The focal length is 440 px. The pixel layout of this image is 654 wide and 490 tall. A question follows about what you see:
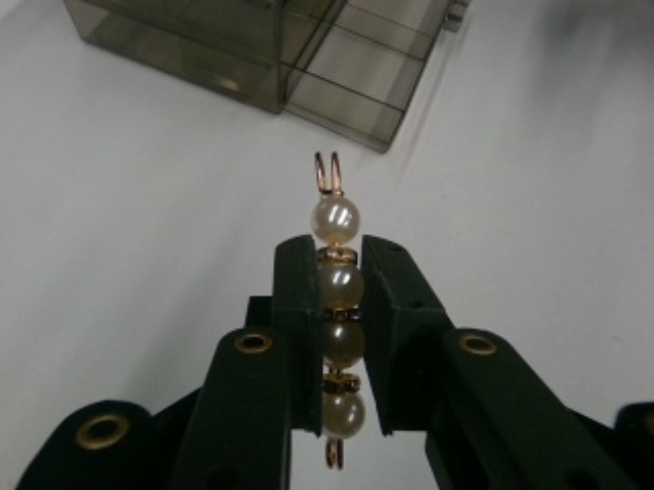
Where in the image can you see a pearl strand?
(336, 307)

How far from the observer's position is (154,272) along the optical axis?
208mm

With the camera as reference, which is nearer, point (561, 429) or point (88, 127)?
point (561, 429)

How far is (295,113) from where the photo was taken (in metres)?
0.254

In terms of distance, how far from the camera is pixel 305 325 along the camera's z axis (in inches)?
2.95

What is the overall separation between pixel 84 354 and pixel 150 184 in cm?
9.0

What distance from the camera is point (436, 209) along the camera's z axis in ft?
0.791

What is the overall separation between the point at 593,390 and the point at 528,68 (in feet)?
0.653

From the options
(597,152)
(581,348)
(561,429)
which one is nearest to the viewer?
(561,429)

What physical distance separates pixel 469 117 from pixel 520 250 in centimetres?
8.7

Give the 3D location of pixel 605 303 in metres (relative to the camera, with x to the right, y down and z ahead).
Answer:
(0.139, 0.029, 0.230)

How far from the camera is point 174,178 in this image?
230mm

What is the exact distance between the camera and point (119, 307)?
199mm

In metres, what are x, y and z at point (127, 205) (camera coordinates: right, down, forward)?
(-0.103, -0.020, 0.221)

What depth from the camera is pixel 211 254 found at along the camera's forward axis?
21.5cm

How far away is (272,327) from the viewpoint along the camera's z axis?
7.6cm

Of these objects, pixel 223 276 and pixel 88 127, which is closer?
pixel 223 276

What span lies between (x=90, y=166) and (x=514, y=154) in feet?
0.776
